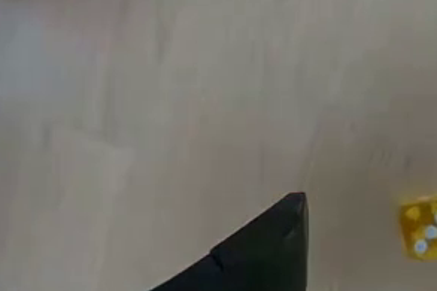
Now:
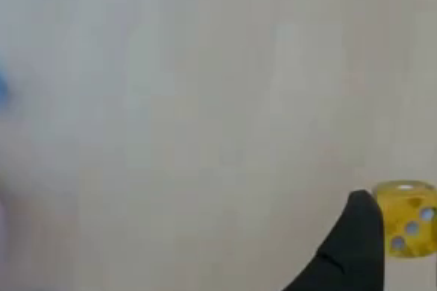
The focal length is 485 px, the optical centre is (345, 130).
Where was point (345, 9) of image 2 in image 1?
out of view
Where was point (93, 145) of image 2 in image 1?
out of view
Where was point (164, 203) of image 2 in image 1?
out of view
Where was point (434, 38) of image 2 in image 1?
out of view
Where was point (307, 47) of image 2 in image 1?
out of view
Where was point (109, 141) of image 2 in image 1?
out of view
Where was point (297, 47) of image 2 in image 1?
out of view
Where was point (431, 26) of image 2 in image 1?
out of view
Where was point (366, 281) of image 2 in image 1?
on the gripper
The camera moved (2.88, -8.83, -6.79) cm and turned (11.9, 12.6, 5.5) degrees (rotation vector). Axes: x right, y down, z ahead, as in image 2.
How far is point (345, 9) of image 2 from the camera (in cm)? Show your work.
Match in image 1: out of view, so can't triangulate
Depth ~ 23.2 cm
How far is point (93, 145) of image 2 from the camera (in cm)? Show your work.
Match in image 1: out of view, so can't triangulate
Depth ~ 20.4 cm
